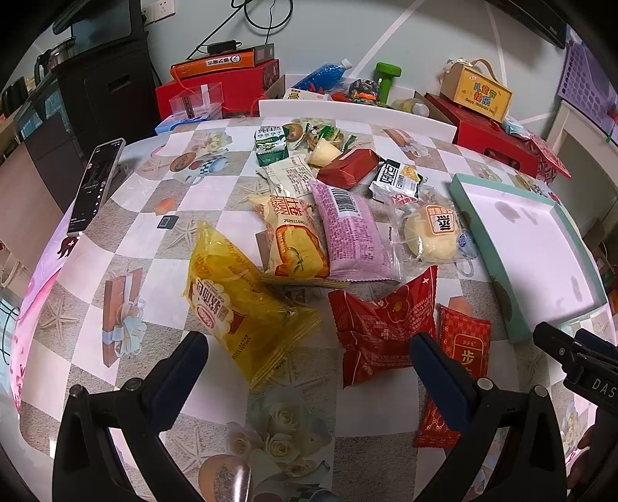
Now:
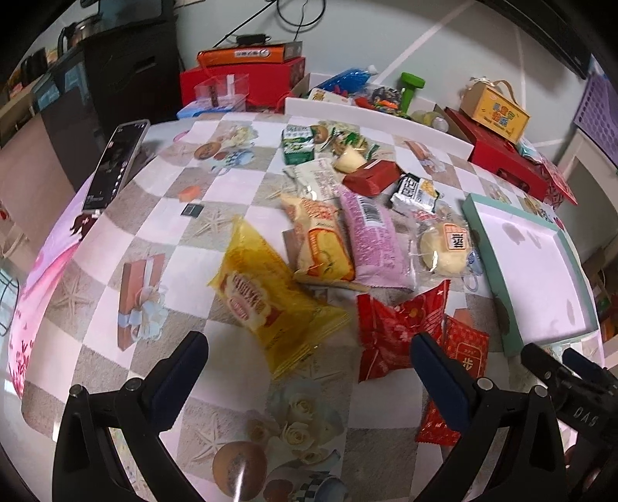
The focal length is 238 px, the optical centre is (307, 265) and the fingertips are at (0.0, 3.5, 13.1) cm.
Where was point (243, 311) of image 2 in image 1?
[208, 319]
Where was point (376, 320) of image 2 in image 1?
[353, 318]
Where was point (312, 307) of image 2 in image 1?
[279, 309]
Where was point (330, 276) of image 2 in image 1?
[301, 274]
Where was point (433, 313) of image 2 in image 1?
[419, 305]
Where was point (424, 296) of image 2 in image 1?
[407, 286]
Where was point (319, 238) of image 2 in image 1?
[286, 235]
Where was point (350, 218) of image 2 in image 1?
[323, 211]
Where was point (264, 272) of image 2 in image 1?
[228, 276]
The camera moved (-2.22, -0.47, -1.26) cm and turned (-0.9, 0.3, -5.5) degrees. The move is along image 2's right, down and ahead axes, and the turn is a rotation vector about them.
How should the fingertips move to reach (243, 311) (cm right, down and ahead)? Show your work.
Match in image 1: (208, 319)
Lens distortion: too large to triangulate
Depth by eye ≈ 14.5 cm
Right of the camera ≈ -4.1 cm
Down from the camera ≈ 2.9 cm
Offset = (right, down, depth) - fingertips = (-4.1, 2.9, 14.5) - (0.0, 3.5, 13.1) = (-4.1, -0.6, 1.4) cm
Would closing now pinch that exact spot? no
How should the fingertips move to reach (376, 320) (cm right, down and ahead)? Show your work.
Match in image 1: (353, 318)
Lens distortion: too large to triangulate
Depth by eye ≈ 14.8 cm
Right of the camera ≈ 4.5 cm
Down from the camera ≈ 3.6 cm
Offset = (right, down, depth) - fingertips = (4.5, 3.6, 14.8) - (0.0, 3.5, 13.1) = (4.5, 0.1, 1.7) cm
Would closing now pinch that exact spot? no
